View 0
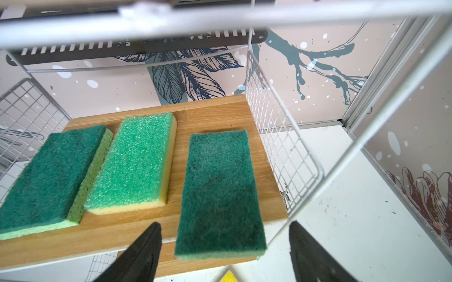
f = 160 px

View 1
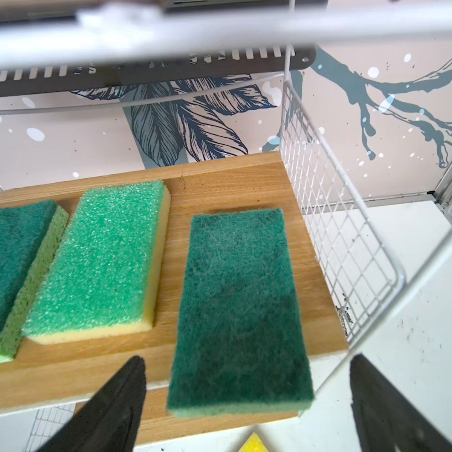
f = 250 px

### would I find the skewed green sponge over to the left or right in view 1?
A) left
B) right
A)

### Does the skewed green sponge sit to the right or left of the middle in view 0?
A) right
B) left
B)

